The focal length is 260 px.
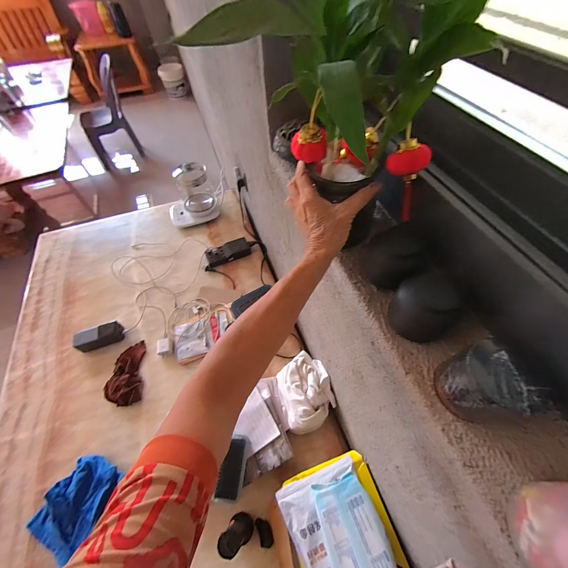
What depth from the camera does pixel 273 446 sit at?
2.039 ft

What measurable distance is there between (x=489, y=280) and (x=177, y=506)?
13.63 inches

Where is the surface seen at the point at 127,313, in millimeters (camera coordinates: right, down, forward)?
(-537, 103, 896)

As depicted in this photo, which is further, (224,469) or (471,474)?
(224,469)

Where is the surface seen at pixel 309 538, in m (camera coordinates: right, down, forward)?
(0.047, 0.473, 0.486)

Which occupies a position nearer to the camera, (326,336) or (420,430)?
(420,430)

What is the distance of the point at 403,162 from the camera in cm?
28.5

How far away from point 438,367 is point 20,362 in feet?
3.64

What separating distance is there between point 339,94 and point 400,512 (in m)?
0.63

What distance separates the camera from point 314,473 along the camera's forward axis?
0.56 metres

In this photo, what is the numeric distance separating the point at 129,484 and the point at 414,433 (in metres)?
0.31

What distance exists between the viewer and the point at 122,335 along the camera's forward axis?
84.3 centimetres

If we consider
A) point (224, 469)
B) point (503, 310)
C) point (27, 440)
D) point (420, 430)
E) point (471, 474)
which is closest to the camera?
point (471, 474)

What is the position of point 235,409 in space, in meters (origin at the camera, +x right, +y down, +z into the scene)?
(-0.046, 0.118, 0.247)

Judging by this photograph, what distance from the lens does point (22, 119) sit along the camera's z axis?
6.089 ft

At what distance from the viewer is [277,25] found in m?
0.20

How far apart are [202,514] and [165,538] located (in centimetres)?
2.9

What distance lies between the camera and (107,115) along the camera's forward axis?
2030 mm

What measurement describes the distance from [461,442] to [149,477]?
278 millimetres

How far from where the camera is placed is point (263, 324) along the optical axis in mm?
271

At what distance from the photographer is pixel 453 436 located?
260mm

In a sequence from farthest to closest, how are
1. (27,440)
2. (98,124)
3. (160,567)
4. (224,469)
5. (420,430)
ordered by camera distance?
(98,124) → (27,440) → (224,469) → (420,430) → (160,567)

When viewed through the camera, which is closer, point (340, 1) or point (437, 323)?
point (340, 1)
